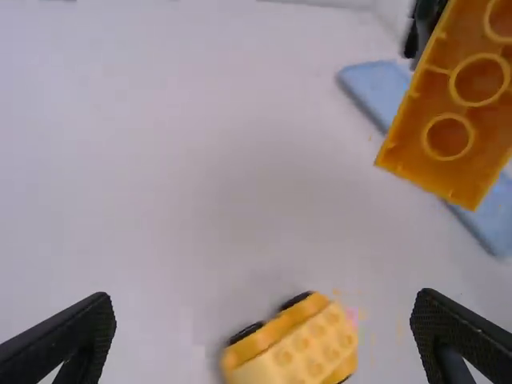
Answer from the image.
Q1. Camera frame question: should the TCP go up or down to point at the yellow plastic block seen at column 458, row 67?
A1. up

Q2. How much farther forward along the tool axis is the yellow plastic block seen at column 458, row 67 than the fingertips? Measure in cm. Just the number.
A2. 5.7

Q3. Is the yellow plastic block seen at column 458, row 67 right of the gripper or left of it?
A3. right

